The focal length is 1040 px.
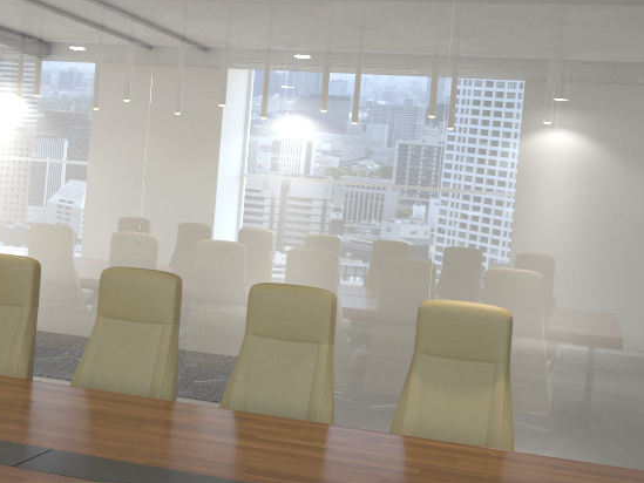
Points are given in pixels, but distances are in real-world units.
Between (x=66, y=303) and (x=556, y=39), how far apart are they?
12.2ft

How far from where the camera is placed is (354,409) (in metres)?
6.72

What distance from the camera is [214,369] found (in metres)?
6.95

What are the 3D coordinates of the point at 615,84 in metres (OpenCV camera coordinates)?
(1.74, -0.93, 6.29)

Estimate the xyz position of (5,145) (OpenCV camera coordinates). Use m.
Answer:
(-2.27, -0.68, 7.31)

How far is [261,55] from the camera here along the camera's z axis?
682 centimetres

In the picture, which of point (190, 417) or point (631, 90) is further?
point (631, 90)

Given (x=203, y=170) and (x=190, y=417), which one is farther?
(x=203, y=170)

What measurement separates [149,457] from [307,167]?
3458 mm

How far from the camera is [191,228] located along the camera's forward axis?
6.97 meters

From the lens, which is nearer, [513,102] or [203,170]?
[513,102]

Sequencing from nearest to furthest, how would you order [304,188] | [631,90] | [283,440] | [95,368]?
[283,440] < [95,368] < [631,90] < [304,188]

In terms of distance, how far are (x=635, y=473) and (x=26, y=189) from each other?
4.78 metres

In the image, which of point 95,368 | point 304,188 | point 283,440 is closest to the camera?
point 283,440

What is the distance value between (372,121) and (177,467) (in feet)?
11.8

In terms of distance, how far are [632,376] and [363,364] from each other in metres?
1.62

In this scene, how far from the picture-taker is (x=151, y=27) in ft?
23.0

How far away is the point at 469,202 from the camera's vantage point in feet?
21.4

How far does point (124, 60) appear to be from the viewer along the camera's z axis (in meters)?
7.06

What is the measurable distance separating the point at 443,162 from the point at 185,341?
210 cm

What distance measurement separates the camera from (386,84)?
663 cm

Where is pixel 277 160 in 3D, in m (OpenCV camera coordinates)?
(-0.29, -0.54, 6.81)

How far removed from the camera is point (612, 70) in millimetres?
6294
